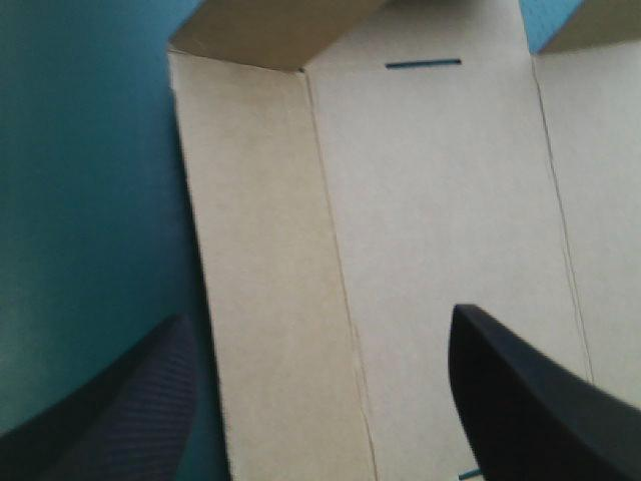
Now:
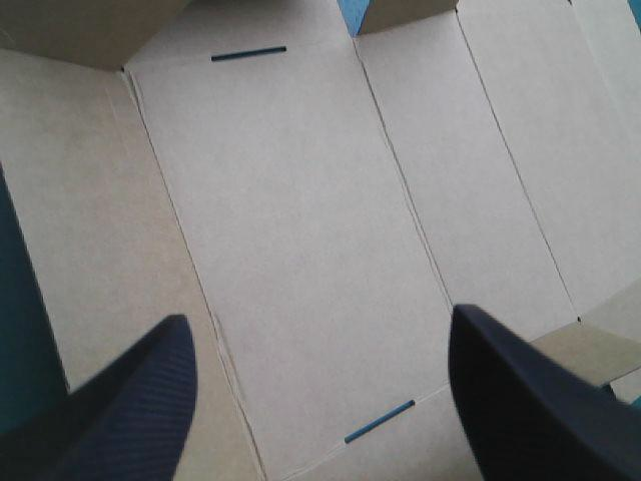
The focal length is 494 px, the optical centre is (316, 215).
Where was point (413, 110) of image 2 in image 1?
[585, 144]
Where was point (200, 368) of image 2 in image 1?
[334, 377]
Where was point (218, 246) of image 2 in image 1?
[366, 259]
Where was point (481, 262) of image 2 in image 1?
[631, 320]
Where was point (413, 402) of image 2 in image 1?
hidden
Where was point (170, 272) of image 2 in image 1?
[319, 278]
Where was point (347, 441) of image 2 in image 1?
[460, 478]
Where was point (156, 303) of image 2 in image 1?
[303, 306]
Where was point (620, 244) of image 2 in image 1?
out of view
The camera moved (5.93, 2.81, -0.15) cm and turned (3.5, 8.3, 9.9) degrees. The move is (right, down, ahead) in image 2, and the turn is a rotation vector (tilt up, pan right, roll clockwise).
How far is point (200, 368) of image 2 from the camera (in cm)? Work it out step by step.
Same point in image 1: (334, 377)
Lens distortion: small
Without the rotation = (334, 377) rotated by (-3.5, -8.3, -9.9) degrees = (293, 412)
Parallax in x = 293 − 200 = 93 px
Pixels from centre = 293 − 316 = -23 px
Depth = (focal length × move right − pixels from centre × move ahead) / parallax = (494 × 5.93 − (-23) × (-0.15)) / 93 = (2929.42 − 3.45) / 93 = 2925.97 / 93 = 31.5 cm
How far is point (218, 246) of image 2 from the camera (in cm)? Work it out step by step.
Same point in image 1: (366, 259)
Lens distortion: small
Without the rotation = (366, 259) rotated by (-3.5, -8.3, -9.9) degrees = (304, 286)
Parallax in x = 304 − 218 = 86 px
Pixels from centre = 304 − 316 = -12 px
Depth = (focal length × move right − pixels from centre × move ahead) / parallax = (494 × 5.93 − (-12) × (-0.15)) / 86 = (2929.42 − 1.8) / 86 = 2927.62 / 86 = 34.0 cm
